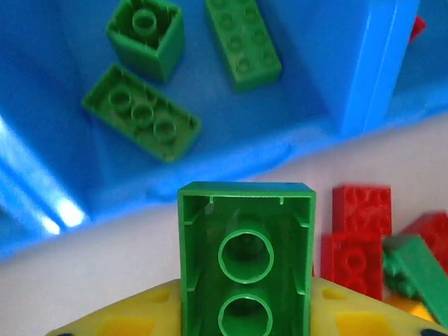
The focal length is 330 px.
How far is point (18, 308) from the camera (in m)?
0.192
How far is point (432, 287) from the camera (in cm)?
18.7
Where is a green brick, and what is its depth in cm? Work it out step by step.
Position in the image: (132, 107)
Opposite edges: (97, 83), (189, 146)
Apparent span = sqrt((189 - 97)^2 + (146 - 83)^2) = 112 px
Actual span ≈ 6.5 cm
Distance = focal length * actual span / apparent span = 330 * 6.5 / 112 = 19.2 cm
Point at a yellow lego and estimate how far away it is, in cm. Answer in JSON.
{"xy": [419, 307], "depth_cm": 18.6}
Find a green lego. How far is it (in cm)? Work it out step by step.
Position in the image: (246, 232)
Opposite edges: (181, 279), (311, 279)
Apparent span = 311 - 181 = 130 px
Actual span ≈ 3.0 cm
Distance = focal length * actual span / apparent span = 330 * 3.0 / 130 = 7.6 cm
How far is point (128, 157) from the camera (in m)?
0.206
